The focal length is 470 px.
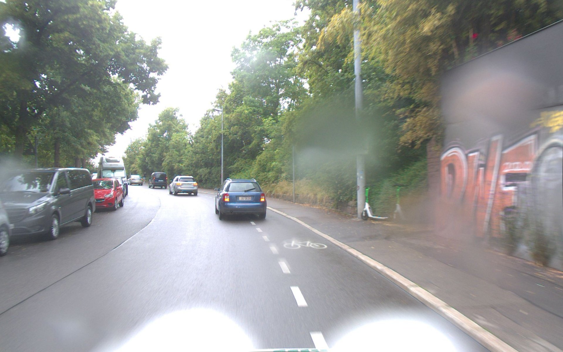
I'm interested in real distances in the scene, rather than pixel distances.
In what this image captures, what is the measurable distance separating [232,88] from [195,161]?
12434 millimetres

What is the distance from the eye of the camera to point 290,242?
11.6 m

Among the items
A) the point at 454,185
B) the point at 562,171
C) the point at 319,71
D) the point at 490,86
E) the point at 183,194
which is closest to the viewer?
the point at 562,171

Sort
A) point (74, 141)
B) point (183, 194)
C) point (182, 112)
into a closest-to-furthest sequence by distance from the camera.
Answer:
point (74, 141), point (183, 194), point (182, 112)

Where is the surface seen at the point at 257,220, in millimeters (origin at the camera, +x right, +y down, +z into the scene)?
(-1038, 1598, 16917)

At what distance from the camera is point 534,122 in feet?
26.0

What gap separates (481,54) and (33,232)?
11754mm

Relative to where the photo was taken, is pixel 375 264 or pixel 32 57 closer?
pixel 375 264

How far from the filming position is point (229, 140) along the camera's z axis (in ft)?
152

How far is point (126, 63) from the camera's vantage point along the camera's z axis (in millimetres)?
17811

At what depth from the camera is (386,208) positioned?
15365mm

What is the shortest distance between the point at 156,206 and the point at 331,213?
1001cm

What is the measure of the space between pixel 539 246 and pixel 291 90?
33.8m

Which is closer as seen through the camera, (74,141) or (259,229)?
(259,229)

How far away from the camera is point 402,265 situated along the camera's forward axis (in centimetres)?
775

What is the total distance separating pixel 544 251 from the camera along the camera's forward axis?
7248 millimetres

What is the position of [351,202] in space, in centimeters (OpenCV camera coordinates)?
(243, 104, 1774)

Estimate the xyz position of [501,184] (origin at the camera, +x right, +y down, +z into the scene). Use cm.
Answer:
(393, 19, 863)

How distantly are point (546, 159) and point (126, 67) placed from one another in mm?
14766

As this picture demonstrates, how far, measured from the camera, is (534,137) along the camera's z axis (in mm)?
7899

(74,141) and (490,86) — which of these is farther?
(74,141)

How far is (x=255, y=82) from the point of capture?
39676mm

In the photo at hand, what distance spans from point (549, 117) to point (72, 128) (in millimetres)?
23365
